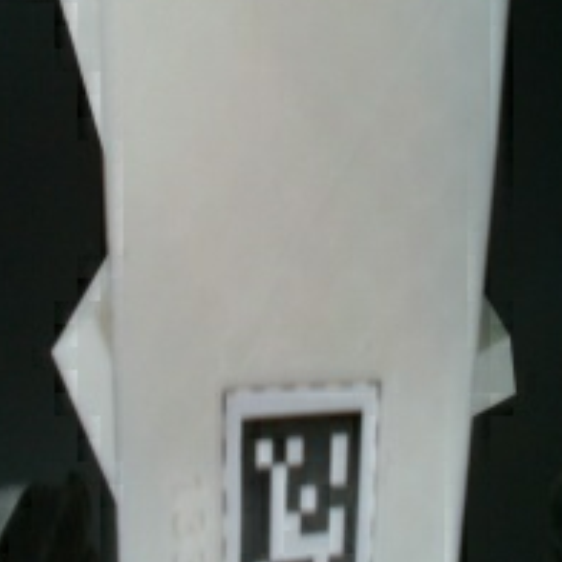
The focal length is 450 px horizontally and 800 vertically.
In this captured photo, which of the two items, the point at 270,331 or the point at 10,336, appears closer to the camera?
the point at 270,331

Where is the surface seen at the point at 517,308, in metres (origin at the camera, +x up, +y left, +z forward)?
(-0.009, -0.137, 0.262)

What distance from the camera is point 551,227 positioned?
0.825 feet

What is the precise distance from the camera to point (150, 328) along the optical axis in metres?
0.067

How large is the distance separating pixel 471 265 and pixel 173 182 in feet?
0.151

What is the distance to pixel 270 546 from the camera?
0.074 m

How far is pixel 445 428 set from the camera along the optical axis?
7.5 cm

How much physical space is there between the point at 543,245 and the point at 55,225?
26.7 cm

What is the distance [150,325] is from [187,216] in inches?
0.42

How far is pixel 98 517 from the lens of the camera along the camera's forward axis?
0.936 ft

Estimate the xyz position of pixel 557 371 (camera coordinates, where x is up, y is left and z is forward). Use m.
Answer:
(-0.031, -0.167, 0.272)

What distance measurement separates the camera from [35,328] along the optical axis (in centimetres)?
25.6

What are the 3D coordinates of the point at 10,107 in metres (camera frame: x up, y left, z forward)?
(0.049, 0.136, 0.230)

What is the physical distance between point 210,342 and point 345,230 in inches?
0.88

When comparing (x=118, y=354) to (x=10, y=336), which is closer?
(x=118, y=354)

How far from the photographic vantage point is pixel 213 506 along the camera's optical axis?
7.2cm

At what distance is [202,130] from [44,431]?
251mm

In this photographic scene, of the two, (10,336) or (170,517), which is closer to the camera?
(170,517)

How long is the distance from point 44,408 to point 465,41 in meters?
0.268

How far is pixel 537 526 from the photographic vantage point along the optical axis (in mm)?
297

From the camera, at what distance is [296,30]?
6.3 centimetres
